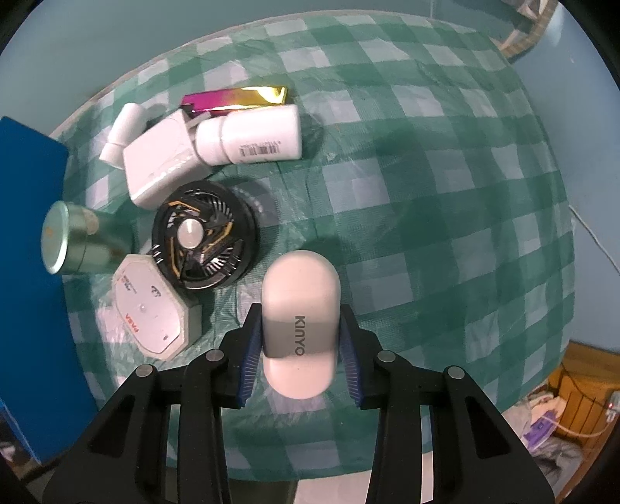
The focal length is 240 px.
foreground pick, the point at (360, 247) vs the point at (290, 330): point at (290, 330)
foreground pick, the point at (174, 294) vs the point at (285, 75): point at (174, 294)
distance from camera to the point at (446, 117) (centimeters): 14
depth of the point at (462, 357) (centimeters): 13
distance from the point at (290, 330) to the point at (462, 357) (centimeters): 13
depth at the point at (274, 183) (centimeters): 15
